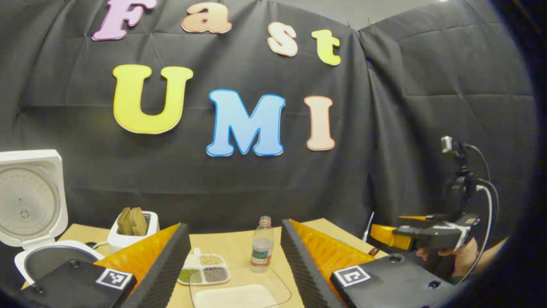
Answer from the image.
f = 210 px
The range from the camera to the small bottle at (261, 252) is 21.4 in.
The scene depth at the toaster at (122, 240) is 15.4 in.
Pixel (207, 142) is farther from the camera than pixel (135, 260) by 29.8 in.
The distance from pixel (135, 260) to the small bottle at (261, 252) is 21.2 in.
